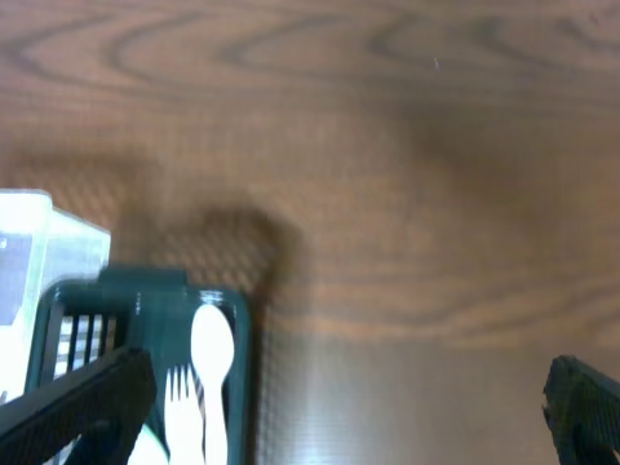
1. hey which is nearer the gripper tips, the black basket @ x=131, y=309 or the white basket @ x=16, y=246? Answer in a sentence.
The black basket is nearer.
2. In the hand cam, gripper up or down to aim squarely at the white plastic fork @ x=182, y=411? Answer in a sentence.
It has to go down to point at the white plastic fork @ x=182, y=411.
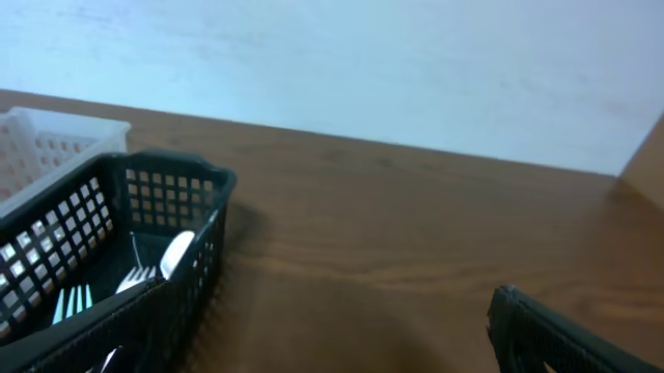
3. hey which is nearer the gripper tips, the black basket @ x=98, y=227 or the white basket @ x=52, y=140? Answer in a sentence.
The black basket is nearer.
